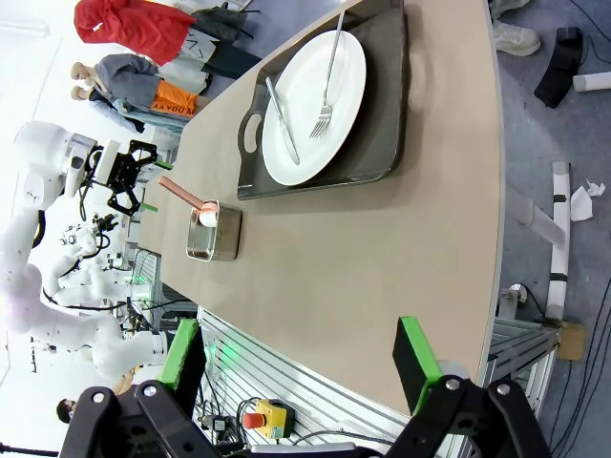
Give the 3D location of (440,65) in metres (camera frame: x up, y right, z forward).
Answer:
(0.197, 0.155, 0.345)

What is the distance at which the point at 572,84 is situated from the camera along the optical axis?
33.78 inches

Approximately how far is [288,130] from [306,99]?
2.37 inches

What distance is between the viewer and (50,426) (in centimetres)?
260.6

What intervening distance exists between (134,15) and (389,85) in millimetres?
2112

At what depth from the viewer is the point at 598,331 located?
749 mm

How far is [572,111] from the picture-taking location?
871 mm

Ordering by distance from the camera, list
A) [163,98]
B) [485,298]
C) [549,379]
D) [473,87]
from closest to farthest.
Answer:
[485,298] → [473,87] → [549,379] → [163,98]

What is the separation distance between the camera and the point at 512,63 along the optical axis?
1062 mm

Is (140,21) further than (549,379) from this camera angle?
Yes

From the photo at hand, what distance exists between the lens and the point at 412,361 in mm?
111

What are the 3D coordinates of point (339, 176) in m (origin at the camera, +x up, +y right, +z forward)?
(0.078, 0.044, 0.455)

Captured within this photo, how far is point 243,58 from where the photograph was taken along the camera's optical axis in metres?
2.21

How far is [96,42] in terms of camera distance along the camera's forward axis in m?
1.74

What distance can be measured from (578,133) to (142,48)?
237.0 cm

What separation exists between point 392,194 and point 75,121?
4.89 m

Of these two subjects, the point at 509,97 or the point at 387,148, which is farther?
the point at 509,97
